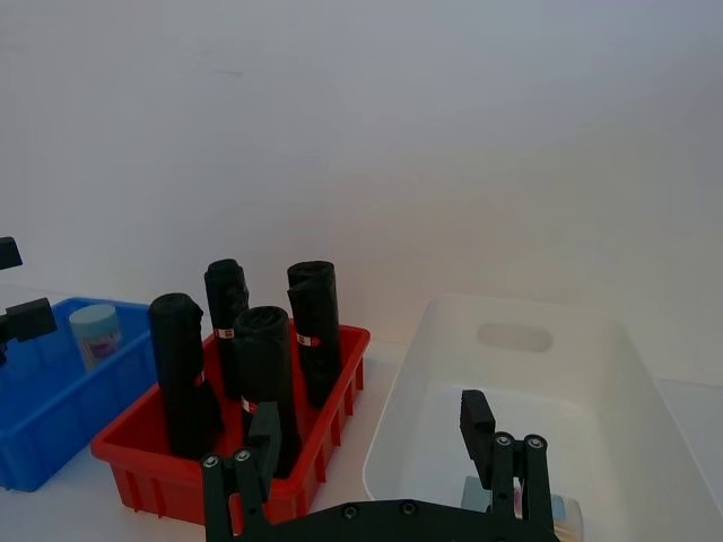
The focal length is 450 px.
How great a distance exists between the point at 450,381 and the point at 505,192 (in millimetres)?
222

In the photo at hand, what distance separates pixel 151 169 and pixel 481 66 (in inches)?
17.87

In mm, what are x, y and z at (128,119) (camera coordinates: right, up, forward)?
(-315, 207, 600)

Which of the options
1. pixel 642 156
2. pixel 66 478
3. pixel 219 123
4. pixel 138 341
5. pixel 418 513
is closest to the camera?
pixel 418 513

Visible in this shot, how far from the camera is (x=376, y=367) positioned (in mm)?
563

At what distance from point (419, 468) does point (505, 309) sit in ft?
0.606

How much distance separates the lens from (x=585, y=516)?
354 millimetres

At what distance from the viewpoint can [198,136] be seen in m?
0.581

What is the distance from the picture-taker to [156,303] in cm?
36.7

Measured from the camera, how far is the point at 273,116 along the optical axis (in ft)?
1.779

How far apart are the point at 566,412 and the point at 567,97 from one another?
323 millimetres

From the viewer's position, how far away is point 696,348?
500mm

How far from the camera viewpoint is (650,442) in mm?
326

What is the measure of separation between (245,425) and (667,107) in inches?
19.02

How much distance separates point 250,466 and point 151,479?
26.1cm

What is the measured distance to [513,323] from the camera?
47.5cm

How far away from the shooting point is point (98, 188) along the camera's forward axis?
0.660 metres

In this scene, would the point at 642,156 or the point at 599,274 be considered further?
the point at 599,274

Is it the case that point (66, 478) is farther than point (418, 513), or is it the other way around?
point (66, 478)

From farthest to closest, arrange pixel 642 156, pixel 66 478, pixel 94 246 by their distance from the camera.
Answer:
pixel 94 246 > pixel 642 156 > pixel 66 478

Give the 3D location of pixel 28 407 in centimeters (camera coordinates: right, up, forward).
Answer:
(-37.1, -15.2, 49.3)

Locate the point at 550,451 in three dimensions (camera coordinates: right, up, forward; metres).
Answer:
(0.180, -0.170, 0.418)
